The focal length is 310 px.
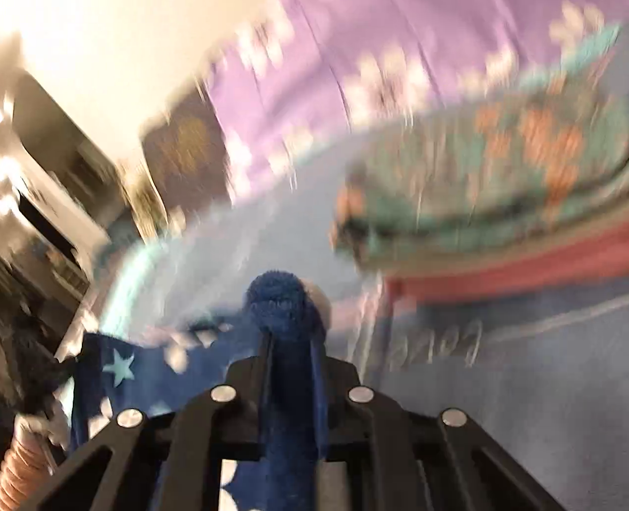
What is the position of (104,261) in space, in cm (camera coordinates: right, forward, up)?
(-93.8, 112.8, -2.7)

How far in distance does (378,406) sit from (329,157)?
1.846 ft

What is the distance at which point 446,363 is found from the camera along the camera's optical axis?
0.540 feet

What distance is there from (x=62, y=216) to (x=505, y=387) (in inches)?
141.13

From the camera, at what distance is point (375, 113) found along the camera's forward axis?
703mm

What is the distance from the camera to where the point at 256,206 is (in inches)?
26.79

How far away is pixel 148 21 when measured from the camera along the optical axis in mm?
836

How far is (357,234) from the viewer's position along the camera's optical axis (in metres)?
0.175

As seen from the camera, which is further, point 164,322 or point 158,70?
point 158,70

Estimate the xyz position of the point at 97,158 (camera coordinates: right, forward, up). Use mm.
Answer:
(-2739, 3021, 1267)

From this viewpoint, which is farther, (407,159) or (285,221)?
(285,221)

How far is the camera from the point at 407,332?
19.9 cm

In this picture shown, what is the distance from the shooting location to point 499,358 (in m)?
0.145

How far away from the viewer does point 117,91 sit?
113.5 cm

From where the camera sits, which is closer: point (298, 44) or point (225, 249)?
point (225, 249)

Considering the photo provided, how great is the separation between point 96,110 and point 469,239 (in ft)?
6.250

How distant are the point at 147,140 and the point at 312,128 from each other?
85.6 cm

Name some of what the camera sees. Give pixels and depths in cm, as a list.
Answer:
- similar white cursive word (426, 348): 18.1 cm
